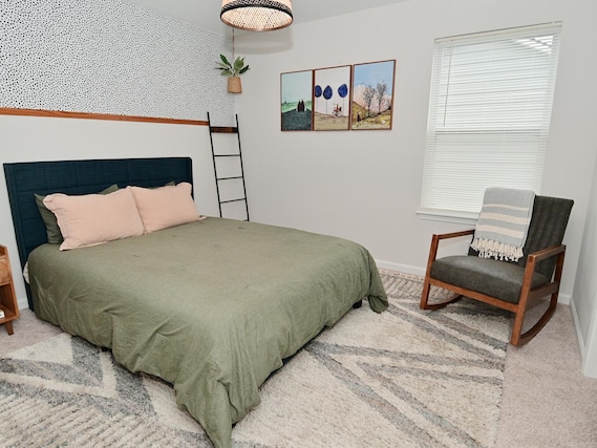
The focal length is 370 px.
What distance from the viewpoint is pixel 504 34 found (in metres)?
2.94

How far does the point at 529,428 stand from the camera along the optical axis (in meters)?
1.69

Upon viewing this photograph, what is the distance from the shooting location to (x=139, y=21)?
10.8 feet

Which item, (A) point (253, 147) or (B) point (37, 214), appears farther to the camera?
(A) point (253, 147)

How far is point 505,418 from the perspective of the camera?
1.75 metres

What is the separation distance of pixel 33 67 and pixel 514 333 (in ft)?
12.4

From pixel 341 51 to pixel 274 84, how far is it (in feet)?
2.79

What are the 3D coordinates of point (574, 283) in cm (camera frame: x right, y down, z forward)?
(218, 47, 295)

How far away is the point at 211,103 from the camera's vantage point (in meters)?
4.13

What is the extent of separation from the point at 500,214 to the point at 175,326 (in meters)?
2.52

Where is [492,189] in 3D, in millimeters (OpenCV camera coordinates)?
(1557, -278, 2979)

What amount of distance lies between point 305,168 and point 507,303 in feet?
7.91

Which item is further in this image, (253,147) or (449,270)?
(253,147)

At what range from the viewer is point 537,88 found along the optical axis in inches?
114

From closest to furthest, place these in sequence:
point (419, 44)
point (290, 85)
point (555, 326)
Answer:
1. point (555, 326)
2. point (419, 44)
3. point (290, 85)

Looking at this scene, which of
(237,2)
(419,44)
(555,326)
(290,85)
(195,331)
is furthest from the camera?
(290,85)

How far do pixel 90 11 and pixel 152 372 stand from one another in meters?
2.87

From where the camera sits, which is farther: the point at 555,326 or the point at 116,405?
the point at 555,326

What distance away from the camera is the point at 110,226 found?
2687 millimetres

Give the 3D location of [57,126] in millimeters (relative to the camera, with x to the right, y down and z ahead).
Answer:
(-1908, -771, 2869)

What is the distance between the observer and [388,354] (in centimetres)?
225

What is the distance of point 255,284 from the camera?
1926 mm

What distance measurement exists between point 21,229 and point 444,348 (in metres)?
3.03
